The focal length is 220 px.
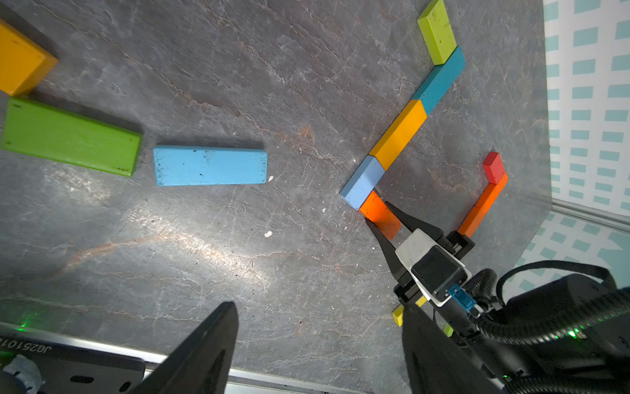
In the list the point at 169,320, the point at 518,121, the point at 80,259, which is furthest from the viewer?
the point at 518,121

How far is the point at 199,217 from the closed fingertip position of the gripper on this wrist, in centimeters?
15.9

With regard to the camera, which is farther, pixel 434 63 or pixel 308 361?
pixel 308 361

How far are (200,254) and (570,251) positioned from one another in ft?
3.259

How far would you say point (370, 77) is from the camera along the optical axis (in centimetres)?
25.1

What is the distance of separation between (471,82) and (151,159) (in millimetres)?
427

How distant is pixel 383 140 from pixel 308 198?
0.383 ft

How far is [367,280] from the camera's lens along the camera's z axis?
1.159 feet

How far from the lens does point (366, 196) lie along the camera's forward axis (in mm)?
280

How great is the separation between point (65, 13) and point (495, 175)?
0.590 m

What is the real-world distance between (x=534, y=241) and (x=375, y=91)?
33.33 inches

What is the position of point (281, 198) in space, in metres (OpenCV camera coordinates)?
(-0.039, 0.007, 0.240)

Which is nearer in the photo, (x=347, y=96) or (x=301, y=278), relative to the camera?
(x=347, y=96)

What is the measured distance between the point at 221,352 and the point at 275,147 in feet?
0.554

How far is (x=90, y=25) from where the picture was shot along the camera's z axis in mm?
142

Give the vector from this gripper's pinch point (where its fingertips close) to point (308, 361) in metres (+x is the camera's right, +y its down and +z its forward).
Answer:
(-0.013, 0.195, 0.243)

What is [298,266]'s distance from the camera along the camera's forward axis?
27.8cm

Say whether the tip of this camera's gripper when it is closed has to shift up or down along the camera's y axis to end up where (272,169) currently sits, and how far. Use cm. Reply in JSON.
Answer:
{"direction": "up", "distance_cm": 7.1}

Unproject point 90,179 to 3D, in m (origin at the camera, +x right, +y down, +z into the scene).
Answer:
(-0.168, -0.008, 0.163)

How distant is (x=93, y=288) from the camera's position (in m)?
0.181

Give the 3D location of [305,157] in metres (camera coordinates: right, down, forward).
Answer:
(-0.012, -0.035, 0.241)

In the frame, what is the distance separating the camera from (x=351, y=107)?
251 mm

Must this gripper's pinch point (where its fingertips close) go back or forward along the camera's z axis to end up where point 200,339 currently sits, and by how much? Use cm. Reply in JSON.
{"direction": "back", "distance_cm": 2.2}

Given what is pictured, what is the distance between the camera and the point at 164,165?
0.559 feet

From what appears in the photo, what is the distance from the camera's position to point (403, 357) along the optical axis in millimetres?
490

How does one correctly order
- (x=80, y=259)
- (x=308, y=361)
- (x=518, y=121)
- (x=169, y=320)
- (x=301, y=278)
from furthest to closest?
(x=518, y=121) → (x=308, y=361) → (x=301, y=278) → (x=169, y=320) → (x=80, y=259)

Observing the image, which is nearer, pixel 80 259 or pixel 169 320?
pixel 80 259
